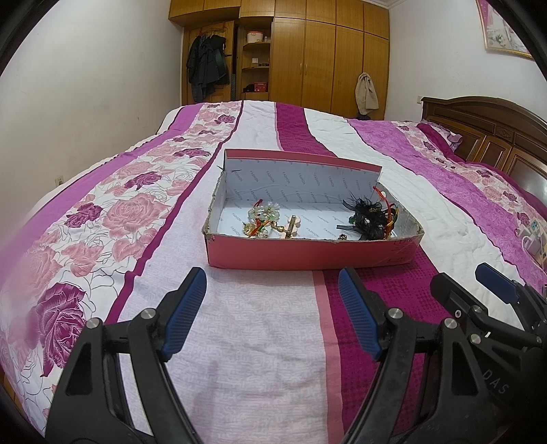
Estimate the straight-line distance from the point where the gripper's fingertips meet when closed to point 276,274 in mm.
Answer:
92

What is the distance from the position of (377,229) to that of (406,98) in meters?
2.531

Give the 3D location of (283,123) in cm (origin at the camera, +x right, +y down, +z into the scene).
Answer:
(7.4, -50.7, 105.6)

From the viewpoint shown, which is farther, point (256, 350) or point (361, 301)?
point (256, 350)

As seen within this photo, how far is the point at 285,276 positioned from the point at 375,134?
1.148 meters

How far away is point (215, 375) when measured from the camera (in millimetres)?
124

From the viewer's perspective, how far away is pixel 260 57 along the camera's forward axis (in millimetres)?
2332

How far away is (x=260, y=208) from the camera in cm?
32.1

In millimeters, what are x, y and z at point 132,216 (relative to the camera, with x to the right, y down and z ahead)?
(-222, -2, 287)

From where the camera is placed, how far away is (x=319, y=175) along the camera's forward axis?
337 mm

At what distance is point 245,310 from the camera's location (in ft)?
0.590

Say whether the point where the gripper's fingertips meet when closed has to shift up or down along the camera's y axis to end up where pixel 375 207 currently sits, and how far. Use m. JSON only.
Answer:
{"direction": "up", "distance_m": 0.049}

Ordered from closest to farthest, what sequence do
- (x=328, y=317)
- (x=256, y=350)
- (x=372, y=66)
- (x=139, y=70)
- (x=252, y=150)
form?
(x=256, y=350)
(x=328, y=317)
(x=252, y=150)
(x=139, y=70)
(x=372, y=66)

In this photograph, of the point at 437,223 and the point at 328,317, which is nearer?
the point at 328,317

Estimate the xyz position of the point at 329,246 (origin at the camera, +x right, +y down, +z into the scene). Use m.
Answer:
(0.059, 0.029, 0.202)

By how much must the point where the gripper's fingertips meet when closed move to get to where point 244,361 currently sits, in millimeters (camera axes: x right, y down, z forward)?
(-20, 80, 7)

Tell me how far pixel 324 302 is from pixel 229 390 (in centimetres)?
12.2

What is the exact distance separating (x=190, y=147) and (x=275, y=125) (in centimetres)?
54.9

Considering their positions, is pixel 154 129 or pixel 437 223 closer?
pixel 437 223

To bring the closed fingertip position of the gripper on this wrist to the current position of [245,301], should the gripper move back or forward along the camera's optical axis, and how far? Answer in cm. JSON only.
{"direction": "forward", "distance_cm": 5.8}

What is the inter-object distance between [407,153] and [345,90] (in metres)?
1.808

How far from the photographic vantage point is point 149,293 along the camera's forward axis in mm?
178

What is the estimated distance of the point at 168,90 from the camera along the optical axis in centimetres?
226.5

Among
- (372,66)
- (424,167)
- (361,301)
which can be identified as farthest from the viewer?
(372,66)

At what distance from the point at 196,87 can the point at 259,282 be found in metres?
3.150

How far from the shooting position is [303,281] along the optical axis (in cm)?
21.3

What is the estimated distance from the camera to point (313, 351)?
0.481 ft
